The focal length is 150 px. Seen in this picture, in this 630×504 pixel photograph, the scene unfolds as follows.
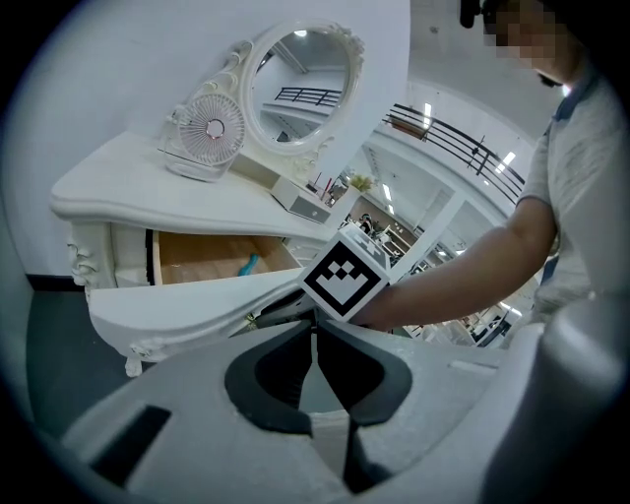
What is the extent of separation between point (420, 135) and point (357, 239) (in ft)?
13.085

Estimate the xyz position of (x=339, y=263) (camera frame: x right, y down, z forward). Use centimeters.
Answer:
(2.0, 1.3, 13.1)

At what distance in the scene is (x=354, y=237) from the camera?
140 mm

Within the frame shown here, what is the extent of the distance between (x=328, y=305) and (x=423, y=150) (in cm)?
354.0

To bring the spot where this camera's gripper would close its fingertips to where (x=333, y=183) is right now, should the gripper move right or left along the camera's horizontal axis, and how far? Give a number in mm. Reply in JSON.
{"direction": "right", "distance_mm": 96}

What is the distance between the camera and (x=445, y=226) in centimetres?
207.1

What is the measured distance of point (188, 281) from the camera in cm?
23.3

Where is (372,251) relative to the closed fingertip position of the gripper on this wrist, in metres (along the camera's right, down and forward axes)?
(0.048, -0.051, 0.032)

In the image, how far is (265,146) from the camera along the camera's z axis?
53.2 cm

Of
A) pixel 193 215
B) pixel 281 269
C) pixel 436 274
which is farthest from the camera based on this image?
pixel 281 269

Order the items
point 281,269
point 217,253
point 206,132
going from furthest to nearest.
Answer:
1. point 281,269
2. point 217,253
3. point 206,132

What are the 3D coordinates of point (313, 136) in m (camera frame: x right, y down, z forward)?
(-0.015, -0.589, 0.667)

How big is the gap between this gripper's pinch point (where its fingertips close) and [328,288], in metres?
0.029

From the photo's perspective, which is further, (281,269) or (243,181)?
(243,181)

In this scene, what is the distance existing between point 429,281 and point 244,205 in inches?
14.63

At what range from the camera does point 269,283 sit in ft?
0.813

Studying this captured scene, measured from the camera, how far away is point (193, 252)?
28.7cm

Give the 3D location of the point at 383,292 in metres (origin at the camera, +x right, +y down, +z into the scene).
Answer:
(0.071, 0.047, 0.147)

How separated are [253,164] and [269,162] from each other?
0.147 meters

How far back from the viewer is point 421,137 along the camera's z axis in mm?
2348

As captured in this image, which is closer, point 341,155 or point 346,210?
point 346,210

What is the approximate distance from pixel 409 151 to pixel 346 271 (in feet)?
11.586

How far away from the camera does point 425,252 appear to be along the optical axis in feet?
7.414

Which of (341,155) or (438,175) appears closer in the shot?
(341,155)

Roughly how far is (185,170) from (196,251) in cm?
18.1

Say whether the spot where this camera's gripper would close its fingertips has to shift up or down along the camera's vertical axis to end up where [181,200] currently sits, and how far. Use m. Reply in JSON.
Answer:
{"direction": "up", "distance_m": 0.131}

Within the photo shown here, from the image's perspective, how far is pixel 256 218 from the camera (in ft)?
1.021
